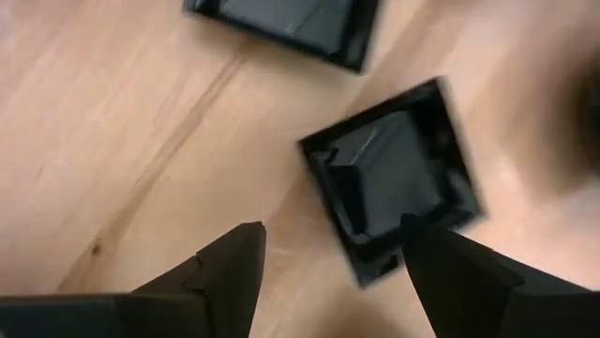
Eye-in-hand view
**Question:** From the wrist camera, does the square plate @ column 394, row 178 show up left or right of the gripper?
**Answer:** Should be right.

**Question:** How far forward along the gripper's pointing direction does the square plate @ column 394, row 178 sit relative to the gripper's fingertips?
**Answer:** 0.021 meters forward.

**Question:** The square plate @ column 394, row 178 relative to the end effector axis, up/down, as seen from the wrist camera?
**Answer:** It's 0.009 meters up.

